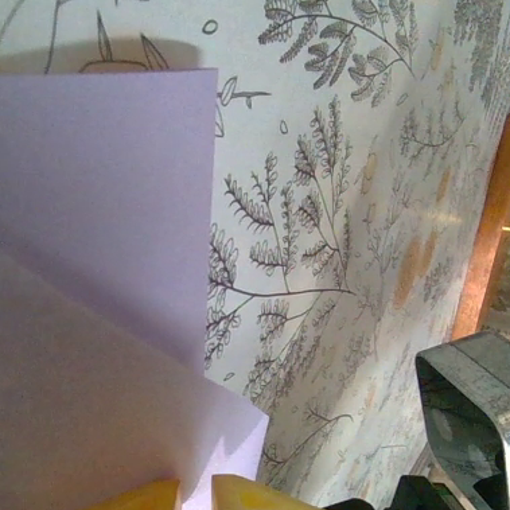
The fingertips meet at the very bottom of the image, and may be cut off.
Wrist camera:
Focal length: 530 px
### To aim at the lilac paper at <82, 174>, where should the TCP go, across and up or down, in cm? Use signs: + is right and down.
[-2, -6]

